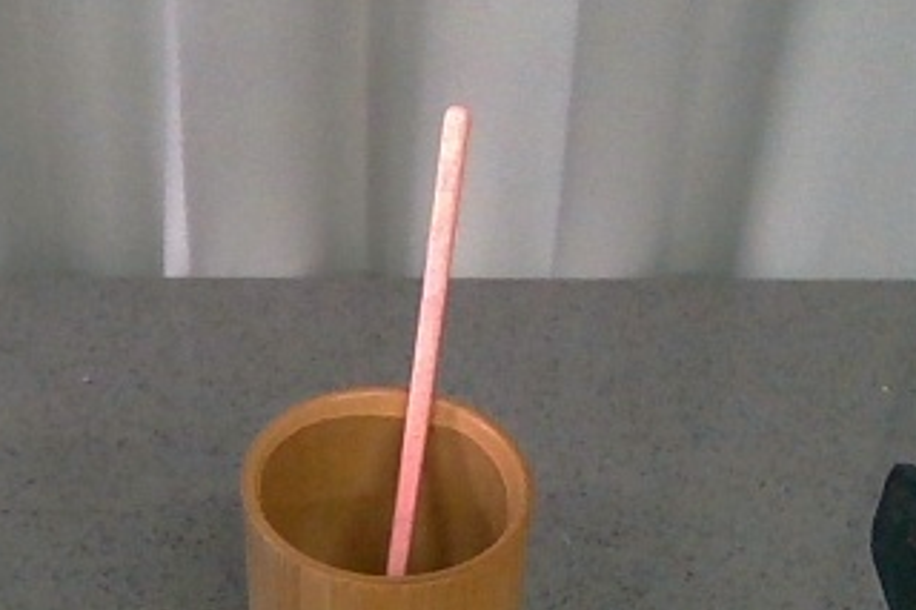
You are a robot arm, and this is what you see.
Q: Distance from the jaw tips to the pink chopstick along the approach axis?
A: Moving straight along its axis, the tool tip reaches the level of the pink chopstick after 0.227m.
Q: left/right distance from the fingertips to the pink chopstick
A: In the left-right direction, the pink chopstick is displaced from the claw by 0.038m right.
